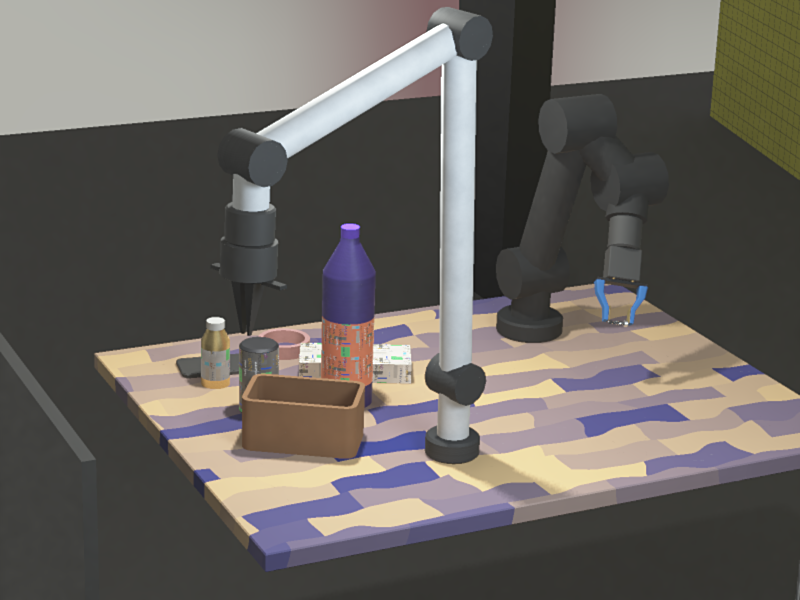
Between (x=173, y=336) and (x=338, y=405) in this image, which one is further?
(x=173, y=336)

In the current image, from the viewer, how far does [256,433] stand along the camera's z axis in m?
3.148

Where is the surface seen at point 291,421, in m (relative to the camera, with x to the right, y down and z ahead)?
(-0.172, 0.193, 3.132)

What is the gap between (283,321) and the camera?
5898 millimetres

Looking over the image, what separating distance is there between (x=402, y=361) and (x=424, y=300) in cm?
267.2

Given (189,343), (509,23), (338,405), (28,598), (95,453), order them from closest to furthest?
(28,598), (338,405), (189,343), (95,453), (509,23)

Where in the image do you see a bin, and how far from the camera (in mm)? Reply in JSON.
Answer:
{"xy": [303, 416], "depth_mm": 3127}

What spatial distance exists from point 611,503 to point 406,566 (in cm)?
146.5

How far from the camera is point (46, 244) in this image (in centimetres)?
648.5

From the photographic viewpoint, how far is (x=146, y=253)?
21.104 ft

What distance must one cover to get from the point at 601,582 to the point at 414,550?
43.9 cm

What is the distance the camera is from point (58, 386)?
5385 mm

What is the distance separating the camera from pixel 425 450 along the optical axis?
3162 millimetres

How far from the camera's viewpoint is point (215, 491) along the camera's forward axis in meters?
3.018

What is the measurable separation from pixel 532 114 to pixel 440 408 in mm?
2842

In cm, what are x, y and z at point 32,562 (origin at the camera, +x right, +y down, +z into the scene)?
(-55.4, 39.6, 297.8)

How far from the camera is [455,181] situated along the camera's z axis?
2.978 metres

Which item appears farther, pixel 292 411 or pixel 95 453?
pixel 95 453
